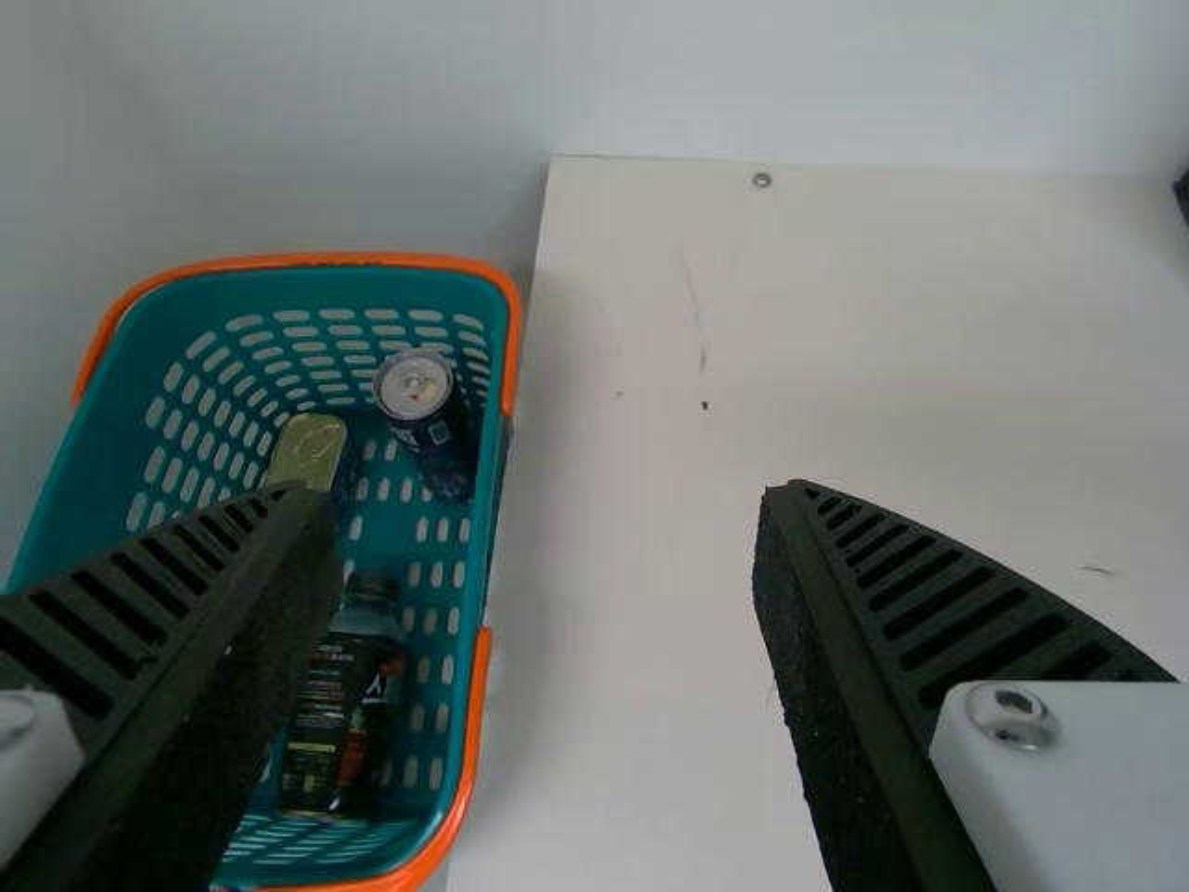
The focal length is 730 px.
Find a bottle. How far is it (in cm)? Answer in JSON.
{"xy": [344, 714], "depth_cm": 48.1}
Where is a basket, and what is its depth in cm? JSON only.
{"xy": [220, 348], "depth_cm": 54.4}
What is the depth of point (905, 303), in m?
0.517
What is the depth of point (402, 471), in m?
0.633
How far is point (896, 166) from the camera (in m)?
0.570
